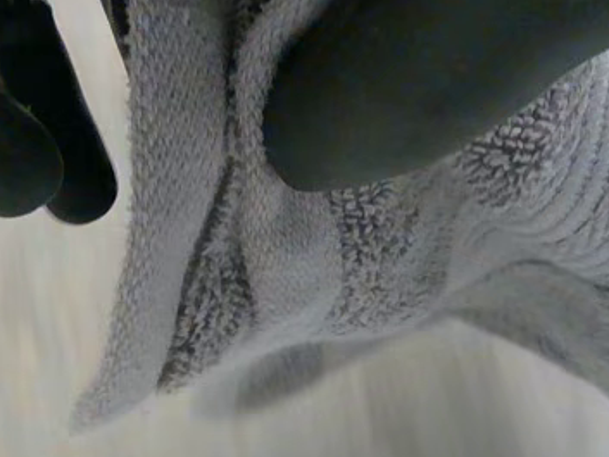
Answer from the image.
What's the depth of the surface at column 204, row 426 in this frame? -> 55.1 centimetres
What's the depth of the surface at column 18, row 280 in this frame? -> 51.2 centimetres
What's the depth of the surface at column 537, row 456 in this frame? -> 65.4 centimetres
What's the depth of the surface at column 228, row 406 in this frame? -> 55.9 centimetres
What's the depth of the surface at column 340, row 435 in this frame? -> 59.1 centimetres
